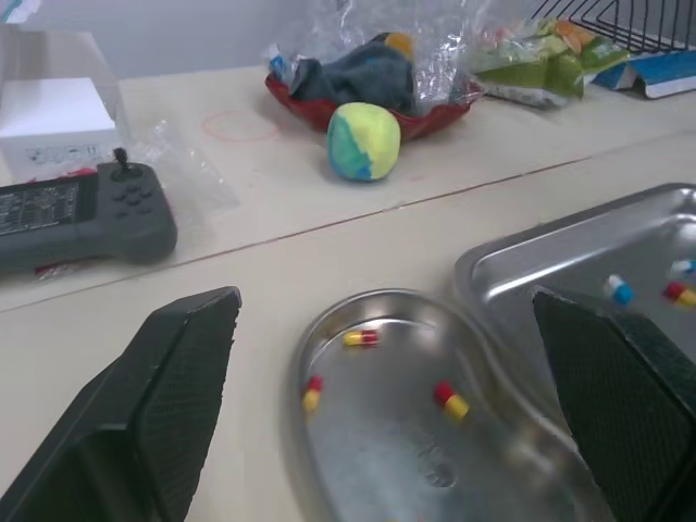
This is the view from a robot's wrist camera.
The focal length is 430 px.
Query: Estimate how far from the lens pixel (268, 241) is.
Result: Maybe 32.0 cm.
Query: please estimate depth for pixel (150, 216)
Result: It's 27.0 cm away.
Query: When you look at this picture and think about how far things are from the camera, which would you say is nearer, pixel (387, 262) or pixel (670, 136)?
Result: That would be pixel (387, 262).
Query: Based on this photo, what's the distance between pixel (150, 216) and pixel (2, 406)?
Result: I'd say 12.6 cm.
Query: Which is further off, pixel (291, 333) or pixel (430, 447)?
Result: Pixel (291, 333) is deeper.
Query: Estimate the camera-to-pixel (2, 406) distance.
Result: The depth is 20.8 cm.
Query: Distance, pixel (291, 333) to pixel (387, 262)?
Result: Around 9.2 cm.
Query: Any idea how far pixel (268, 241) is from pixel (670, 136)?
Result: It's about 51.1 cm.
